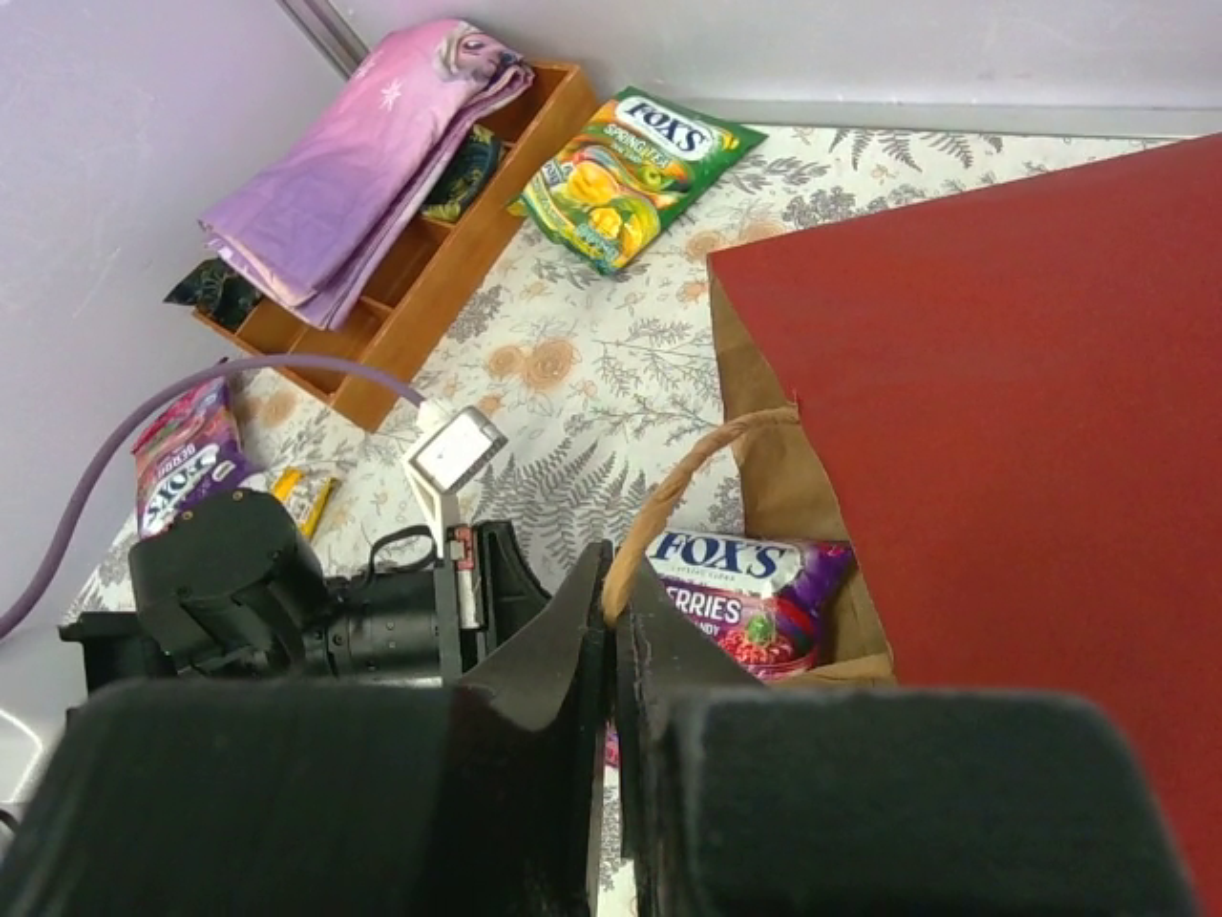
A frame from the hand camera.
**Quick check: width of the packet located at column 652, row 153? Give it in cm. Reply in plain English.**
From the image, the width of the packet located at column 652, row 153 is estimated at 14.7 cm.

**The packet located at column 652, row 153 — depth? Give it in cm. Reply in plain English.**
The scene depth at the packet located at column 652, row 153 is 56.4 cm.

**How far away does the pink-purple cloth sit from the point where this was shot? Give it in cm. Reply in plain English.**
The pink-purple cloth appears at a camera distance of 61.0 cm.

